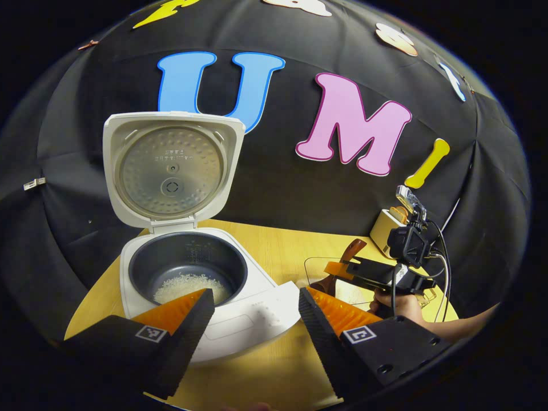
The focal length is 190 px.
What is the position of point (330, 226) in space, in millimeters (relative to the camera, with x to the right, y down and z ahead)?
(232, 98, 721)

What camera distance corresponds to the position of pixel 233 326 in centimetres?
14.3

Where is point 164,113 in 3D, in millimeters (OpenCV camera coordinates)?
(-155, -155, 199)

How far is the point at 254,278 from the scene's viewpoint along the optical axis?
0.275m

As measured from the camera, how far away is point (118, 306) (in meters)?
0.210

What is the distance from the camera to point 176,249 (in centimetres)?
32.4

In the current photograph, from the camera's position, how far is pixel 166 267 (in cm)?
31.5

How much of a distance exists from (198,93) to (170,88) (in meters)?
0.080

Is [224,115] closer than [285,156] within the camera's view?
Yes

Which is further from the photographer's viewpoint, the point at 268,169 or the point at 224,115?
the point at 268,169

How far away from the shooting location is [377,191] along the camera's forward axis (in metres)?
0.615

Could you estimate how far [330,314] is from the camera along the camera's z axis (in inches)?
3.73

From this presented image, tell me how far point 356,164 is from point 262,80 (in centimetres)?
38.8

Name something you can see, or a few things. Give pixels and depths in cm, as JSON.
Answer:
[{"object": "little rice", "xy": [189, 285], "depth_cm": 31.5}, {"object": "white rice cooker", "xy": [258, 311], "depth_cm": 17.0}]

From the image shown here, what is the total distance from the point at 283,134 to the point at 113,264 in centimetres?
59.4

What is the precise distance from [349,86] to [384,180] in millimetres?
391

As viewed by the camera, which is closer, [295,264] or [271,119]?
[271,119]

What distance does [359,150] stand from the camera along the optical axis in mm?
495
